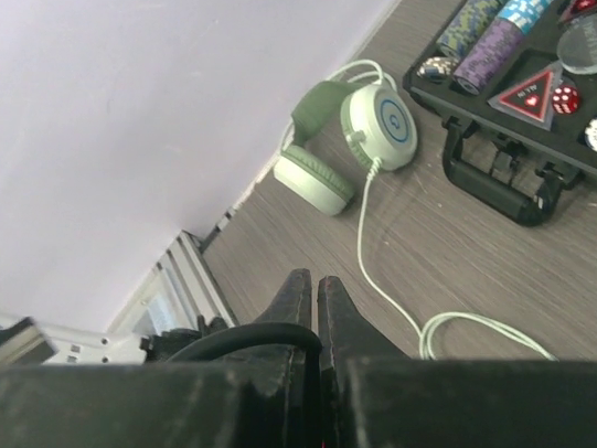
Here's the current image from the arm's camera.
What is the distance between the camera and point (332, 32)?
0.773m.

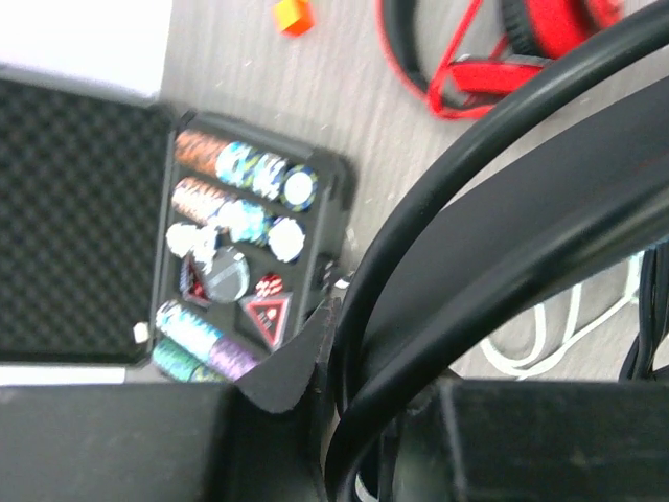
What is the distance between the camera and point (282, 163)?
0.423m.

